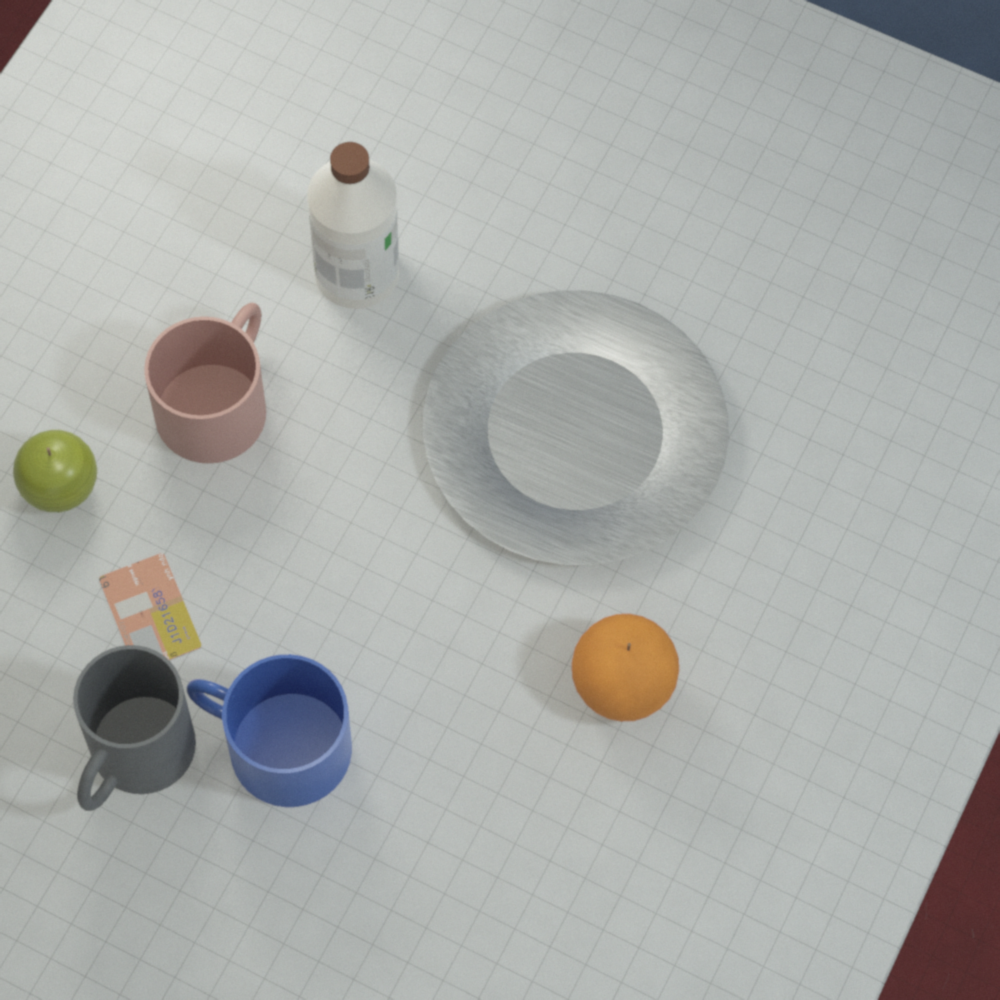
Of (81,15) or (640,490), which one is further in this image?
(81,15)

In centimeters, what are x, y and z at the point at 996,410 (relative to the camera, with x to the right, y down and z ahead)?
(39.8, -7.2, 212.6)

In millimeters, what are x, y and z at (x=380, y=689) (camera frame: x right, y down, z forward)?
(-91, 144, 2018)

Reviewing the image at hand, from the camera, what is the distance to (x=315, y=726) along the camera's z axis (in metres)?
2.000

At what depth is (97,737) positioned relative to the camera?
1888mm

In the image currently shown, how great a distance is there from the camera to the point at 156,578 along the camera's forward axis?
2052mm

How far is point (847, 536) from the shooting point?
2.078 m

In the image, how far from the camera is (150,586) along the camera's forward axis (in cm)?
204.9

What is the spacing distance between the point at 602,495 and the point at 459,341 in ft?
0.568

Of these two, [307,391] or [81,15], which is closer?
[307,391]

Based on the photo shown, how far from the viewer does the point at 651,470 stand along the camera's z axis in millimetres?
2094

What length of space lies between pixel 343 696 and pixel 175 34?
0.655 meters

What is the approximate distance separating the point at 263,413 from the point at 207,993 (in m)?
0.461

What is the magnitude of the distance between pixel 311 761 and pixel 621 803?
0.769 feet

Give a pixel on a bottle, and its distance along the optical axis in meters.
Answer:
(354,228), 2.043 meters

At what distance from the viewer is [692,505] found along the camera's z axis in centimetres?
207.2

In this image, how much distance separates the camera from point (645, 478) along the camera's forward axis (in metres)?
2.091
